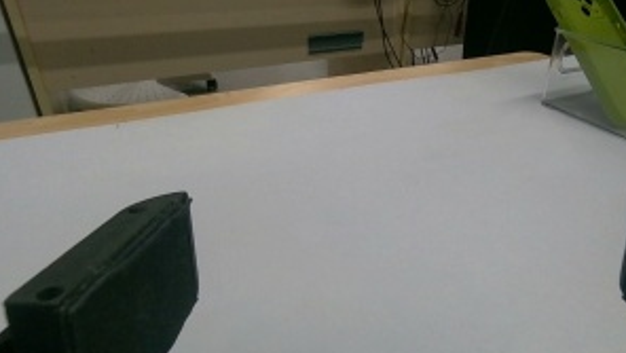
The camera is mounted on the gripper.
Query: Which has more distance from the camera: the surface at 125,218 or the surface at 481,98?
Result: The surface at 481,98.
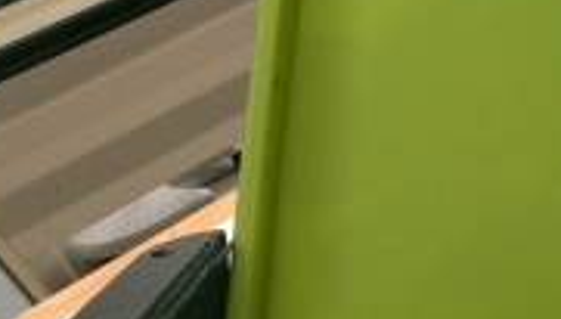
Query: Which has more distance from the camera: the surface at 54,4 or the surface at 379,314?
Result: The surface at 54,4.
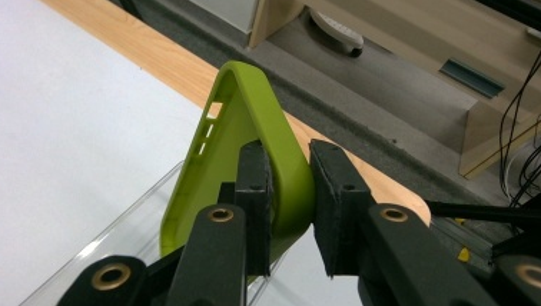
Query: Which has more distance from the camera: the surface at 405,176 or the surface at 57,47?
Result: The surface at 405,176.
